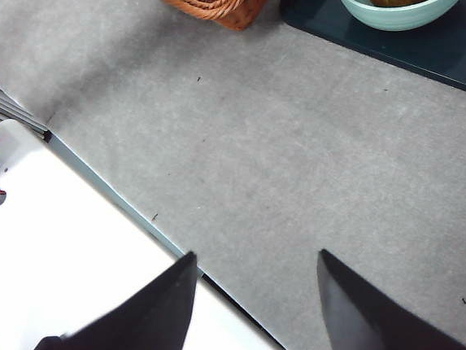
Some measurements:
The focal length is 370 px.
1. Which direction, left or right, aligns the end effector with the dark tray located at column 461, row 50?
right
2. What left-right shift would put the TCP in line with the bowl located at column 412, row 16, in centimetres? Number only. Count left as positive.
-12.3
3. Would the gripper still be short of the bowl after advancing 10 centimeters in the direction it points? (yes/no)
Yes
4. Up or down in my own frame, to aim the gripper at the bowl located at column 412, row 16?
up
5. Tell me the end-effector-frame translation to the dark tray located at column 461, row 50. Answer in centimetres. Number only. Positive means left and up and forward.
(-17.3, 5.8, 22.3)
